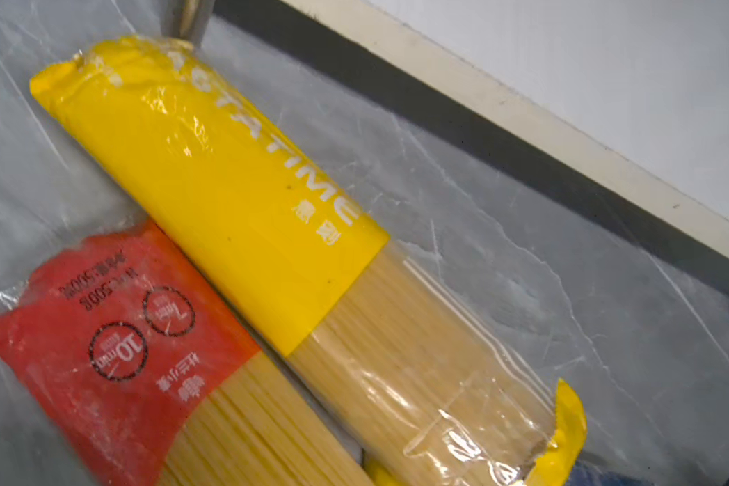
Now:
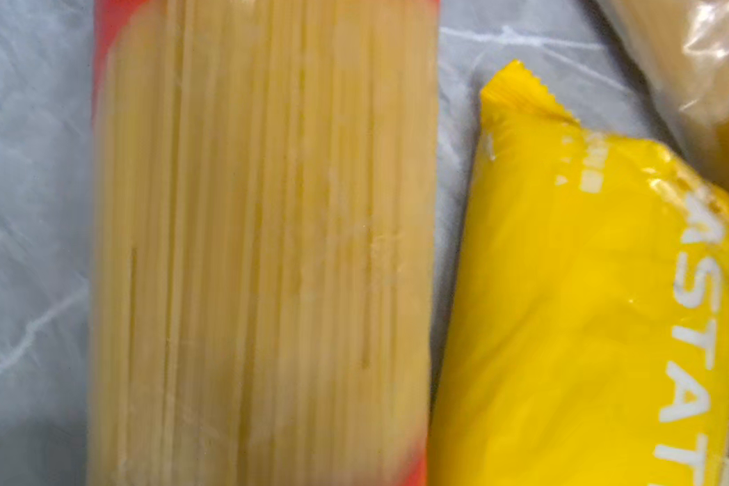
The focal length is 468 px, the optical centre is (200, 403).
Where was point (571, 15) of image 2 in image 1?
hidden
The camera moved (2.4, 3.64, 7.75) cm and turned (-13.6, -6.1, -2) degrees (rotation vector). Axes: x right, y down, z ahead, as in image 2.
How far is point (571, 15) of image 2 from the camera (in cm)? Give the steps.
Same point in image 1: hidden, so can't triangulate
Depth by eye: about 14.6 cm
